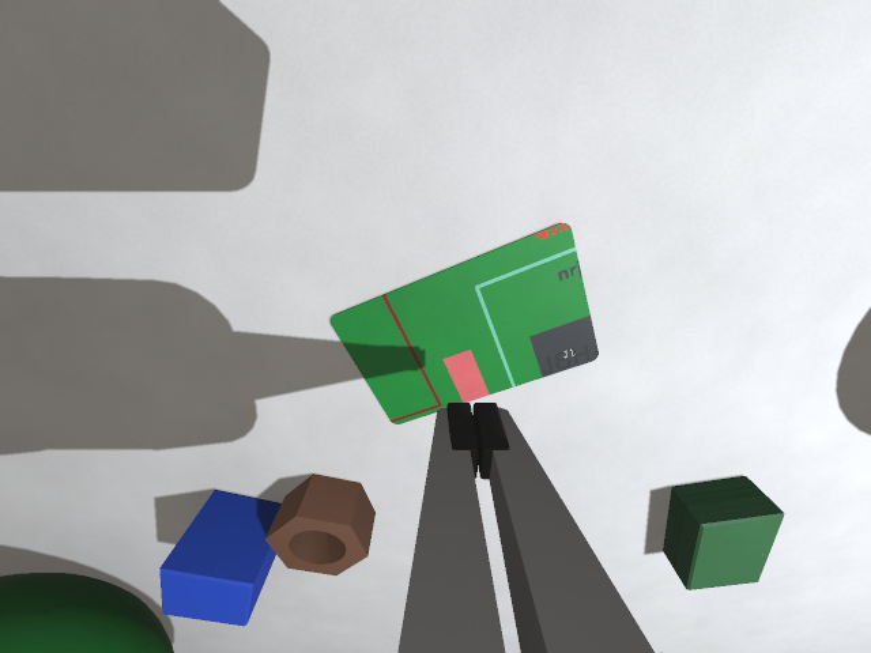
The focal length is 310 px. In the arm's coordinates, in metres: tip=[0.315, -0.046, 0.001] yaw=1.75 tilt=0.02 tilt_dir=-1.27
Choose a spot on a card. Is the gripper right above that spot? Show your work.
Card: at (474, 327)
Where the gripper would land: (461, 355)
Gap right in the picture ≈ 0.003 m
Gap up in the picture ≈ 0.013 m
Picture right, in the arm's axes = (cos(yaw), sin(yaw)) = (cos(1.75), sin(1.75)) = (-0.178, 0.984)
Picture up, in the arm's axes = (-sin(yaw), cos(yaw)) = (-0.984, -0.178)
Move = gap right · picture right + gap up · picture up = 0.003 · (-0.178, 0.984) + 0.013 · (-0.984, -0.178) = (-0.013, 0.001) m
Goal = tip + move = (0.315, -0.046) + (-0.013, 0.001) = (0.302, -0.045) m
Distance to move = √((-0.013)² + 0.001²) = 0.013 m
Lined up (within 0.02 m)? 0.013 < 0.02, so yes
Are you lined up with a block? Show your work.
Block: at (221, 561)
Where the gripper would land: (461, 355)
Gap right in the picture ≈ -0.096 m
Gap up in the picture ≈ -0.080 m
Picture right, in the arm's axes = (cos(yaw), sin(yaw)) = (cos(1.75), sin(1.75)) = (-0.178, 0.984)
Picture up, in the arm's axes = (-sin(yaw), cos(yaw)) = (-0.984, -0.178)
Move = gap right · picture right + gap up · picture up = -0.096 · (-0.178, 0.984) + (-0.080) · (-0.984, -0.178) = (0.096, -0.080) m
Goal = tip + move = (0.315, -0.046) + (0.096, -0.080) = (0.411, -0.126) m
Distance to move = √(0.096² + (-0.080)²) = 0.125 m
Lined up (within 0.02 m)? 0.125 ≥ 0.02, so no
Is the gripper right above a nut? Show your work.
Nut: at (325, 513)
Where the gripper would land: (461, 355)
Gap right in the picture ≈ -0.055 m
Gap up in the picture ≈ -0.067 m
Picture right, in the arm's axes = (cos(yaw), sin(yaw)) = (cos(1.75), sin(1.75)) = (-0.178, 0.984)
Picture up, in the arm's axes = (-sin(yaw), cos(yaw)) = (-0.984, -0.178)
Move = gap right · picture right + gap up · picture up = -0.055 · (-0.178, 0.984) + (-0.067) · (-0.984, -0.178) = (0.076, -0.042) m
Goal = tip + move = (0.315, -0.046) + (0.076, -0.042) = (0.391, -0.088) m
Distance to move = √(0.076² + (-0.042)²) = 0.087 m
Lined up (within 0.02 m)? 0.087 ≥ 0.02, so no
